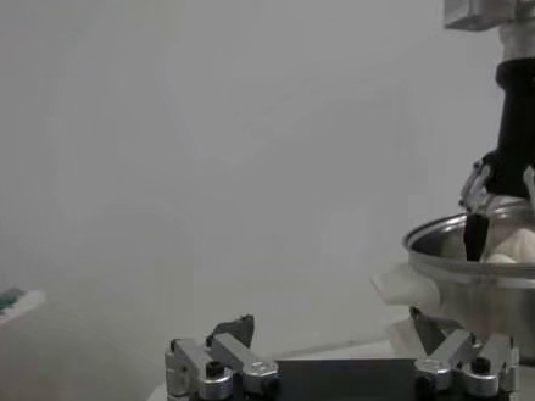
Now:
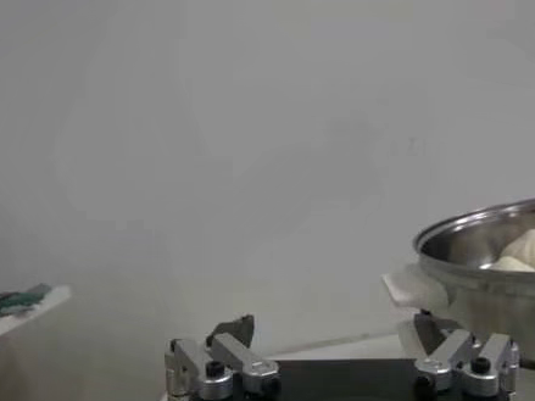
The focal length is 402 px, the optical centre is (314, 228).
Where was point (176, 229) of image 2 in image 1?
[158, 232]
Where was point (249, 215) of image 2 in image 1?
[234, 217]
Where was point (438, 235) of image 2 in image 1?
[428, 235]
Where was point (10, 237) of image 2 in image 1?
out of view
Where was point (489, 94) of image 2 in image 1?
[475, 98]
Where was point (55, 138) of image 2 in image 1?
[34, 137]
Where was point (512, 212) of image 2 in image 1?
[503, 213]
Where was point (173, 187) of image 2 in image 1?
[156, 188]
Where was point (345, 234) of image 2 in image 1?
[332, 238]
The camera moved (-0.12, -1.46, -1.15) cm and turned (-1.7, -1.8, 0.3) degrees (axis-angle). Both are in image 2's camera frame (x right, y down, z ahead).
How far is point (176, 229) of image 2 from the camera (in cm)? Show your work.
Same point in image 1: (158, 232)
Lens distortion: small
Without the rotation = (158, 232) rotated by (1.7, 1.8, -0.3) degrees = (172, 221)
Disparity in y = 221 - 229 = -8 px, too small to triangulate
Depth by eye ≈ 69.1 cm
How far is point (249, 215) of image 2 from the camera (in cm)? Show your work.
Same point in image 1: (234, 217)
Lens distortion: small
Without the rotation = (234, 217) rotated by (1.7, 1.8, -0.3) degrees = (247, 206)
Disparity in y = 206 - 215 = -9 px, too small to triangulate
Depth by eye ≈ 68.3 cm
